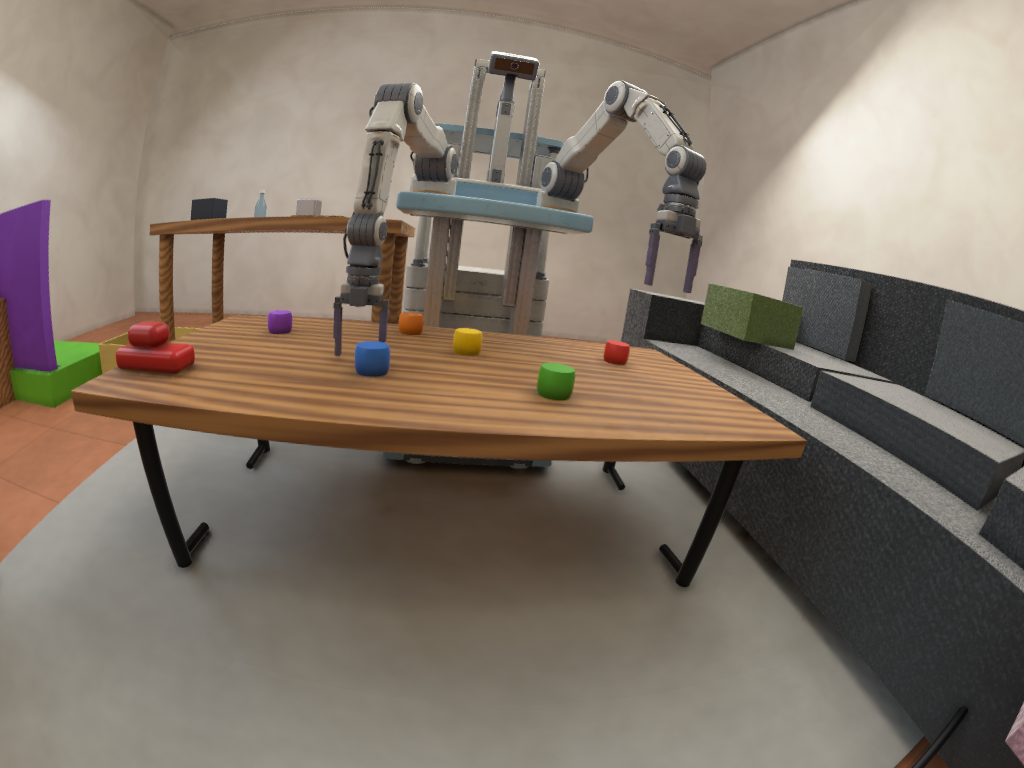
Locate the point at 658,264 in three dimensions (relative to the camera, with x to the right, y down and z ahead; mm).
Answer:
(1407, -1148, 3645)

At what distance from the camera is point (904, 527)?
1.641 feet

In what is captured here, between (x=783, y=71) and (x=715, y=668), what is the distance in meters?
3.652

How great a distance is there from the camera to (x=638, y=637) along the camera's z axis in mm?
701

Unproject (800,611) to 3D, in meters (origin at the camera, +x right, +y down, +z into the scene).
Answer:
(0.725, 0.572, 0.735)

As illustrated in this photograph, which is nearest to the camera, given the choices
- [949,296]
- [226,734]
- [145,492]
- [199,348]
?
[226,734]

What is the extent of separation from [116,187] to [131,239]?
0.565m

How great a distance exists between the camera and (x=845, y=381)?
91.6 cm

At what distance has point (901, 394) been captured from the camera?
91.8cm

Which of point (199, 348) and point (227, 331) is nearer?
point (199, 348)

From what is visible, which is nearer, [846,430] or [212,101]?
[846,430]

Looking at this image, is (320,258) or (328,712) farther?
(320,258)

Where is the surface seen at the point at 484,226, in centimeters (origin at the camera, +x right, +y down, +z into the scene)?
(-23.5, -134.5, 331.4)

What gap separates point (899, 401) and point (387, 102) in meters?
1.493

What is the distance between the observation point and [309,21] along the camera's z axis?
7.762ft

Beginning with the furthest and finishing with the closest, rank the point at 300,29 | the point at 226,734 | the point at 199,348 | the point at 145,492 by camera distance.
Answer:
the point at 300,29, the point at 145,492, the point at 199,348, the point at 226,734

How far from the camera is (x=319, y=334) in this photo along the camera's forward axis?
97.1 centimetres

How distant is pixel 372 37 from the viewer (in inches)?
100.59

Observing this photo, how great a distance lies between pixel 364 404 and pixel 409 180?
10.195ft

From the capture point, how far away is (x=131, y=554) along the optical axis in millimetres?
600

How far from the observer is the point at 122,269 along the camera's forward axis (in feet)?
8.093

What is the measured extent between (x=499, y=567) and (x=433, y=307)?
2.716ft

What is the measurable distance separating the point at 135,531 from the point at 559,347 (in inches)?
50.29
